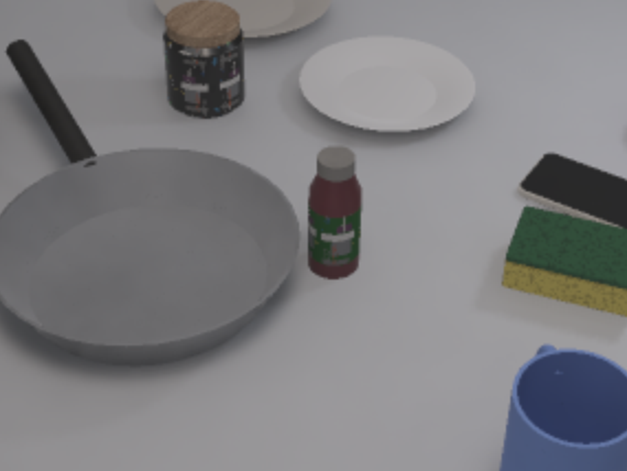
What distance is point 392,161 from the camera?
1129mm

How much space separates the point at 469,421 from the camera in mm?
883

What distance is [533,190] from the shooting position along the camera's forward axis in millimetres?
1083

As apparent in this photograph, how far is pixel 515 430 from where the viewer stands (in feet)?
2.46

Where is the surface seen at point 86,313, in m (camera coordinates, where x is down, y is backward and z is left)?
(0.059, -0.966, 0.173)

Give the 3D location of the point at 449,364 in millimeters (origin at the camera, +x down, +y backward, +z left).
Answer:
(99, -927, -106)

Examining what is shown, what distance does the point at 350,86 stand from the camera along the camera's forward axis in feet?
4.00

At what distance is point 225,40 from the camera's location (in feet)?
3.71

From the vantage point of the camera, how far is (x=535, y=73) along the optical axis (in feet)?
4.11

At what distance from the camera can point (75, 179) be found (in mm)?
1046

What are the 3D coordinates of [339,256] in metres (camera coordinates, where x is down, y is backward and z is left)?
(0.017, -0.987, -0.023)

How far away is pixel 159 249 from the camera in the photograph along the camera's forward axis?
3.361 feet
